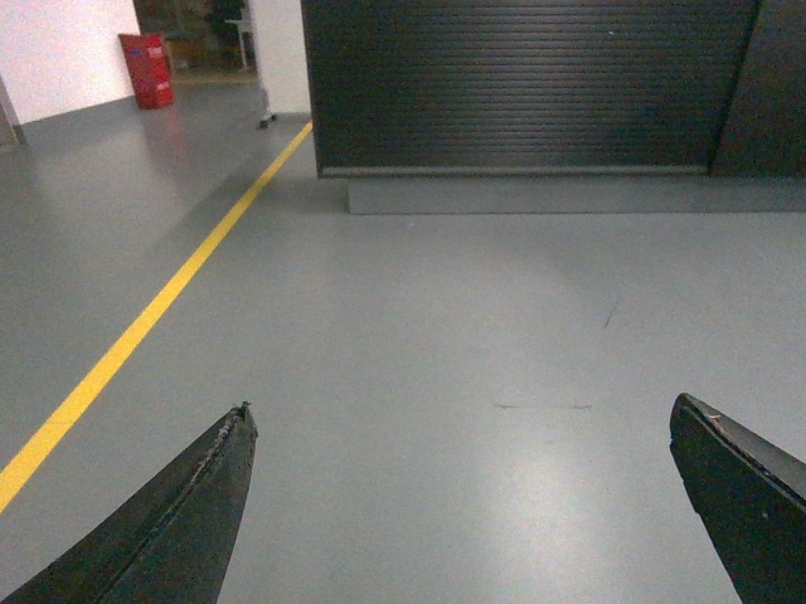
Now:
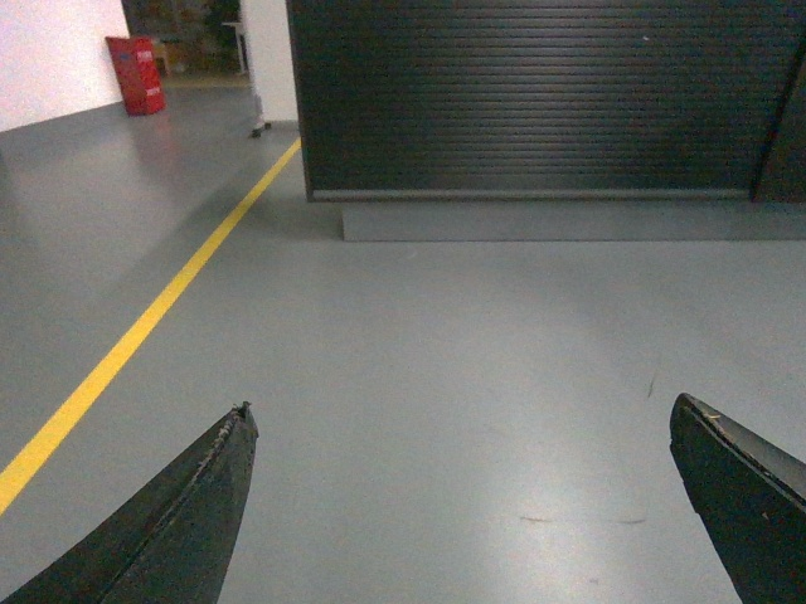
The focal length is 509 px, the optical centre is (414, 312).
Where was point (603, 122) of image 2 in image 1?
[578, 106]
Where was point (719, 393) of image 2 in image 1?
[668, 326]
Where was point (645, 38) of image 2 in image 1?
[612, 32]
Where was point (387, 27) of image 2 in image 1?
[389, 23]
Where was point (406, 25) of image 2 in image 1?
[405, 21]
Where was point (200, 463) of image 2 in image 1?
on the gripper
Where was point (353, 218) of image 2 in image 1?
[358, 193]
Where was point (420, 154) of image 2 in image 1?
[418, 135]
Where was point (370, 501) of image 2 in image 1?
[381, 398]
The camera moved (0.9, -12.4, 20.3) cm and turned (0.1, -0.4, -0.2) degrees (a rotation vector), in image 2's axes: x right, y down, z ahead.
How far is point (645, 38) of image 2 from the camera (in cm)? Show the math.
In image 1: (612, 32)
Lens distortion: small
With the camera's turn undone = (612, 32) rotated by (-0.1, 0.4, 0.2) degrees = (617, 33)
Disparity in x = 617 - 645 = -28 px
Pixels from centre = 617 - 414 = 203 px
Depth = (focal length · move right - pixels from centre · move ahead) / disparity = (509 · 0.9 - 203 · 20.3) / (-28) = (458.1 - 4120.9) / (-28) = -3662.8 / (-28) = 130.8 cm
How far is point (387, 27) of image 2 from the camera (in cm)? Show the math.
In image 1: (389, 23)
Lens distortion: small
With the camera's turn undone = (389, 23) rotated by (-0.1, 0.4, 0.2) degrees = (394, 24)
Disparity in x = 394 - 387 = 7 px, too small to triangulate
Estimated depth ≈ 131.8 cm
